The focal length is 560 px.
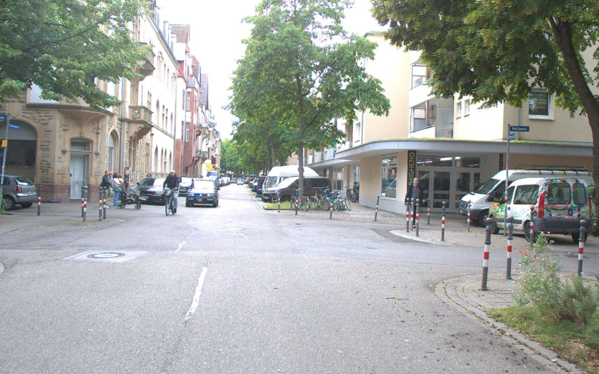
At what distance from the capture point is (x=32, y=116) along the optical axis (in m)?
27.6

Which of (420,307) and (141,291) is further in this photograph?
(141,291)

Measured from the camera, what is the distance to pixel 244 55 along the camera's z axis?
32.1 metres

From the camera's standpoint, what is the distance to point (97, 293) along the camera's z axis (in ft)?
23.9

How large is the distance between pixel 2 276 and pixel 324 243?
6.97 metres

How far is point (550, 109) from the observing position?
26704mm

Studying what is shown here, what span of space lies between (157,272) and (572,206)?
1164 centimetres

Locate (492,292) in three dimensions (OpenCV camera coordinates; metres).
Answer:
(2.73, 1.42, 7.90)

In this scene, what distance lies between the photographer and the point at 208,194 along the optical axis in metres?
30.3

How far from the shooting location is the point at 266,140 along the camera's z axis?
202 feet

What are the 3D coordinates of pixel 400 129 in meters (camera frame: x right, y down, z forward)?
(7.70, -4.19, 42.51)

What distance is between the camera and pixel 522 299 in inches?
239

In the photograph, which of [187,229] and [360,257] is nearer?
[360,257]

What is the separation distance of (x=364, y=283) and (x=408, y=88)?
118 feet

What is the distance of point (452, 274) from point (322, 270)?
2.38 metres

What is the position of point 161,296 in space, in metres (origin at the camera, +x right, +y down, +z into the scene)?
(-1.74, 1.31, 7.14)

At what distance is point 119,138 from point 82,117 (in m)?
4.34

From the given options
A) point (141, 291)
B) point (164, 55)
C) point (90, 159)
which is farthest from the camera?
point (164, 55)

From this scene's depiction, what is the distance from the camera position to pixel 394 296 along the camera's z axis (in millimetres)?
7401

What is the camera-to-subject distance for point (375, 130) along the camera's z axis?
42.3m

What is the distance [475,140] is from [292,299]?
19.6m

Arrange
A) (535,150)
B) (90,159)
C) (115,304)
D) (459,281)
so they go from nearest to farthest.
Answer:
(115,304) → (459,281) → (535,150) → (90,159)

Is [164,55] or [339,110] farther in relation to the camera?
[164,55]
